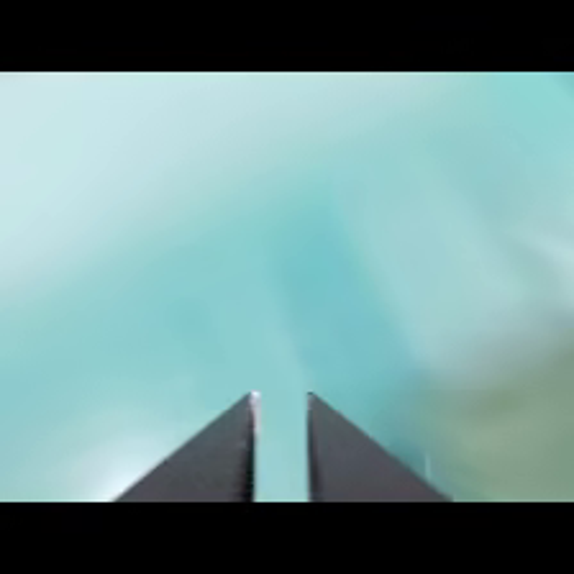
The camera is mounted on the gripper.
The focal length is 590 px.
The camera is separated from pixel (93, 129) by 19.4 inches.
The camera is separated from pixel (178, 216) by 18.3 inches.
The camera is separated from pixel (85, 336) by 18.4 inches.
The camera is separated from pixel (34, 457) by 17.7 inches.
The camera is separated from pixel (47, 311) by 18.7 inches.
